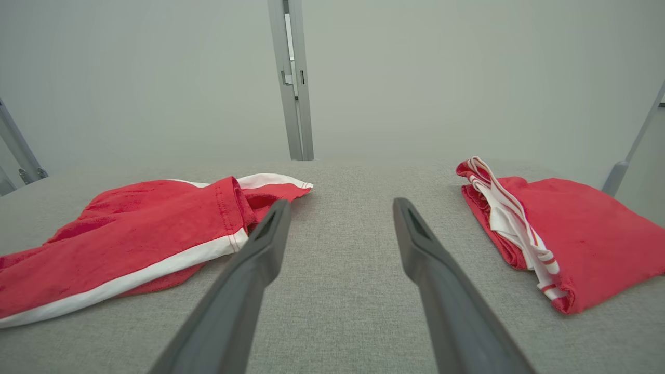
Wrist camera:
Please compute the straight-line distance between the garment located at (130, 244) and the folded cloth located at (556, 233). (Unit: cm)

42.2 cm

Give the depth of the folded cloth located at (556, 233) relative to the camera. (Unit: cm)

25.6 cm

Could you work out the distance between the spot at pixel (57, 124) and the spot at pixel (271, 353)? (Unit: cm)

115.0 cm

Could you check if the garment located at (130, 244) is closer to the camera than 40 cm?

yes

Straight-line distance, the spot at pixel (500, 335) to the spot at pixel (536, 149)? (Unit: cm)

93.0 cm

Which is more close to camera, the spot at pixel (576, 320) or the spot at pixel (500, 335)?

the spot at pixel (500, 335)

